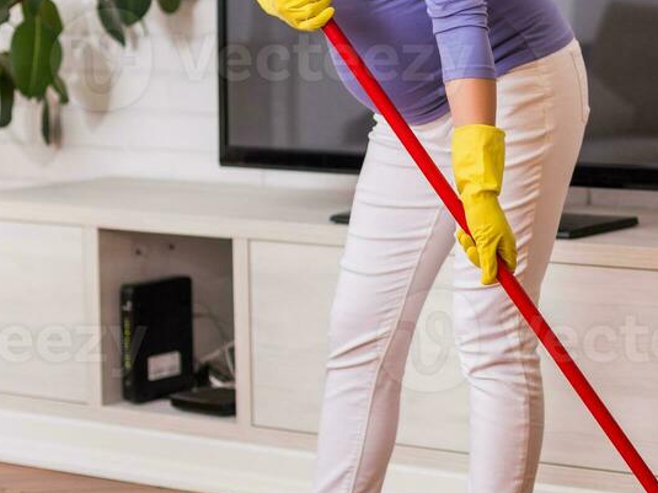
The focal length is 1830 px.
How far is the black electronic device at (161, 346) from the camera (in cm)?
343.8
